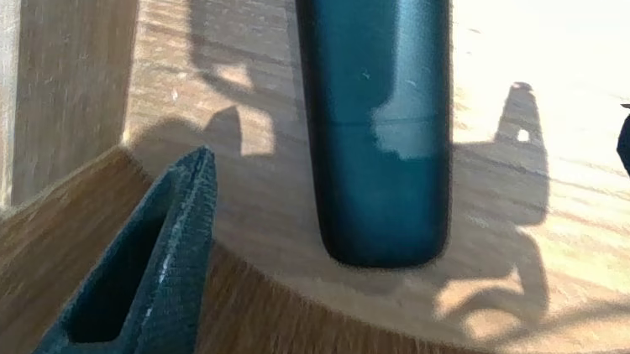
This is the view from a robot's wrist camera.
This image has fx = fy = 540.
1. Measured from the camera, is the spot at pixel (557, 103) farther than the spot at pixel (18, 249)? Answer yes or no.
Yes.
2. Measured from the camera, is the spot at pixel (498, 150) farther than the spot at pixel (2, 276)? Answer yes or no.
Yes.
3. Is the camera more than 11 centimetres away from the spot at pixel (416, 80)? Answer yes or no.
Yes.
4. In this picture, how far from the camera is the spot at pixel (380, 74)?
~16.3 centimetres.
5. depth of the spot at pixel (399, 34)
~15.8 centimetres.
